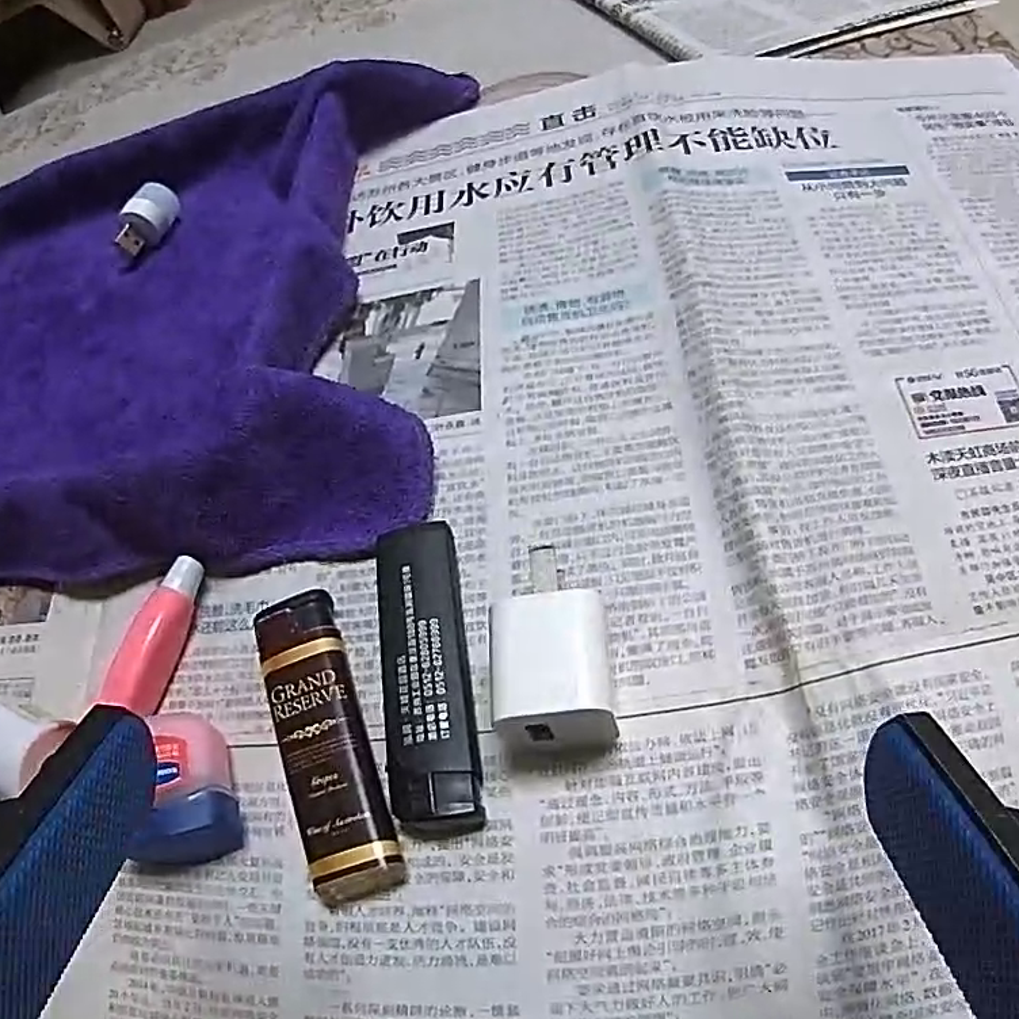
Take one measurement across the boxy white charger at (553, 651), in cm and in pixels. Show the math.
Actual size ≈ 2.5 cm
Endpoints: (489, 658), (608, 646)
Apparent size = √((608 − 489)² + (658 − 646)²) = 120 px
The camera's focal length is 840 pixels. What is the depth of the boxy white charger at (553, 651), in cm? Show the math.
Distance = focal length × actual size / apparent size = 840 × 2.5 / 120 = 17.5 cm
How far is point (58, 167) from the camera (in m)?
0.349
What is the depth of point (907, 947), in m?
0.137
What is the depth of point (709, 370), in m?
0.230
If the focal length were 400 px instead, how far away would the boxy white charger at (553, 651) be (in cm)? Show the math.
Distance = focal length × actual size / apparent size = 400 × 2.5 / 120 = 8.3 cm
